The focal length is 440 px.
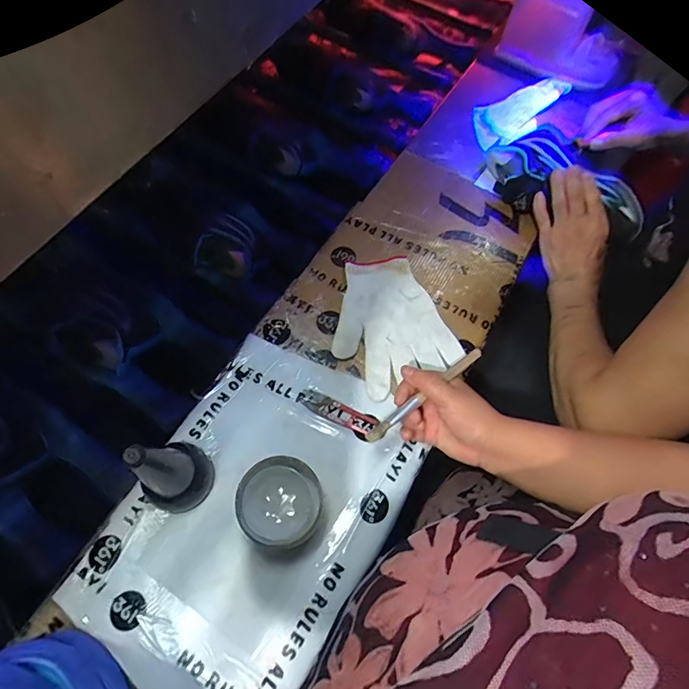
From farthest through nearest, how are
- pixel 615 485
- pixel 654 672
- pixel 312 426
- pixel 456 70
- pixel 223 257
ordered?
pixel 456 70
pixel 223 257
pixel 312 426
pixel 615 485
pixel 654 672

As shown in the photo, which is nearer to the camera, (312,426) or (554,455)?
(554,455)

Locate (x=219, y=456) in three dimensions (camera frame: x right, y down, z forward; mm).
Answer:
(-135, 121, 478)

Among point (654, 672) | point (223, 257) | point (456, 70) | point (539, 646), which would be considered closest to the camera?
point (654, 672)

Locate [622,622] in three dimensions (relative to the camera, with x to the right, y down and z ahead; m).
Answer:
(0.119, 0.119, 0.190)

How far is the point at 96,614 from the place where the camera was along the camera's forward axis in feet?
1.356

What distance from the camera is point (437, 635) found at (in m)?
0.278

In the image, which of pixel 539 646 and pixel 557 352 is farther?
pixel 557 352

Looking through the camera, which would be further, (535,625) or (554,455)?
(554,455)

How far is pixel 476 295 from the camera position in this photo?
22.59 inches

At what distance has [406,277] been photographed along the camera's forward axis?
0.582m

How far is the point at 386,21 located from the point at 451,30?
293 millimetres

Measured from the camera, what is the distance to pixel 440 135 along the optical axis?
72.7 cm

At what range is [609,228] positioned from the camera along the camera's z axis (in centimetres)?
58.4

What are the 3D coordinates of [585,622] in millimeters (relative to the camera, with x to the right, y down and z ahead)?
(108, 124, 197)

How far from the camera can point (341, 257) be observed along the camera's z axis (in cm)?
59.8

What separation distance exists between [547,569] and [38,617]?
457mm

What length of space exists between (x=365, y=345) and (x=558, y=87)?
0.585 metres

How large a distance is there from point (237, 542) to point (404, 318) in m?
0.319

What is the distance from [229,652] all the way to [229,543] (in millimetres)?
91

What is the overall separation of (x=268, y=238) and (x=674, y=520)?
0.592 meters

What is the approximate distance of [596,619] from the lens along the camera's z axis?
19.5 centimetres

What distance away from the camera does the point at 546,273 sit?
0.621m
